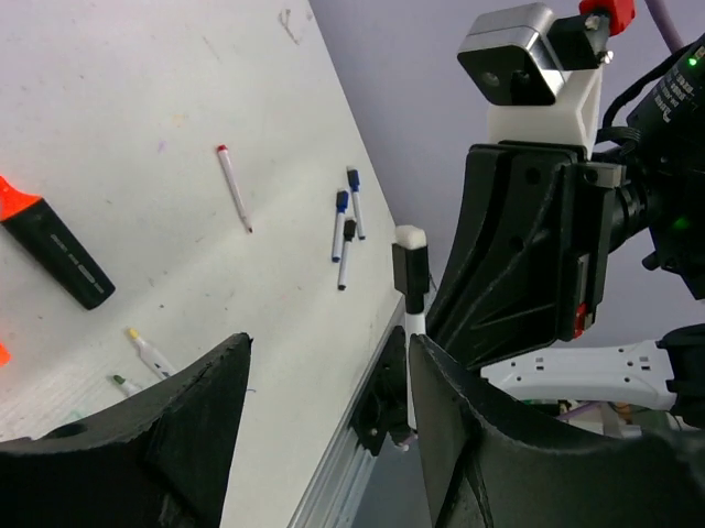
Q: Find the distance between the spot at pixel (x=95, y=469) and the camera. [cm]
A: About 5.4 cm
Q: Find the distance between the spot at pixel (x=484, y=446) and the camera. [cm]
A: About 7.4 cm
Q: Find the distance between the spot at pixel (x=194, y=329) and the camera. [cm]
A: About 35.6 cm
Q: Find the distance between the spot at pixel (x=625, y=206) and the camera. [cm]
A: About 22.9 cm
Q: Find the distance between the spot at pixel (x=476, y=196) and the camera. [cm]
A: About 22.0 cm
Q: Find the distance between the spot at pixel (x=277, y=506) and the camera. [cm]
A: About 40.4 cm
